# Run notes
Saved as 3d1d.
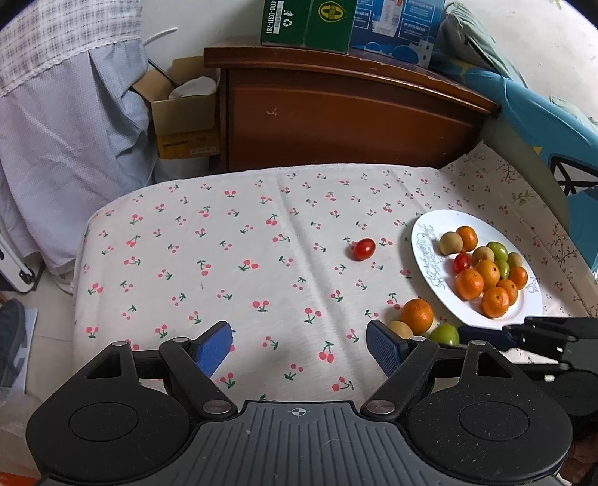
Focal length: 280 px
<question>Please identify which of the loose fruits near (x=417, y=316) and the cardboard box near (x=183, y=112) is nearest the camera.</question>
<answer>loose fruits</answer>
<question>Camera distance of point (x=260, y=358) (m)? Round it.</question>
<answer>0.20</answer>
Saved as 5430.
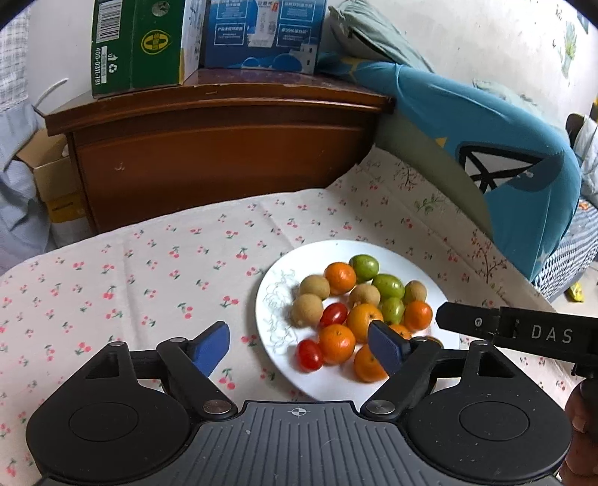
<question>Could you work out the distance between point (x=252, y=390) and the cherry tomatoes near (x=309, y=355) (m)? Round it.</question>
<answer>0.05</answer>
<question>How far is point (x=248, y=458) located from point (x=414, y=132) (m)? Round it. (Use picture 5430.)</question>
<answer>0.42</answer>
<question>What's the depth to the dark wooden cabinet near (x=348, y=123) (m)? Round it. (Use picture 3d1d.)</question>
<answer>0.39</answer>
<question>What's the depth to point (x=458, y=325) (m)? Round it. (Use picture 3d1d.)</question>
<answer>0.24</answer>
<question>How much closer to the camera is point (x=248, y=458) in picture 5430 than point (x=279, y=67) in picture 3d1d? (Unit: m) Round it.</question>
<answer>0.25</answer>
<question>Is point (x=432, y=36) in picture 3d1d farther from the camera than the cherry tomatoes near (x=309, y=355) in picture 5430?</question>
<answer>Yep.</answer>
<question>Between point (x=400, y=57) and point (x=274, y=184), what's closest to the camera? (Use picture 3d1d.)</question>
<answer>point (x=274, y=184)</answer>
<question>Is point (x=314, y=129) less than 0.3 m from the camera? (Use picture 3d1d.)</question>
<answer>Nope.</answer>
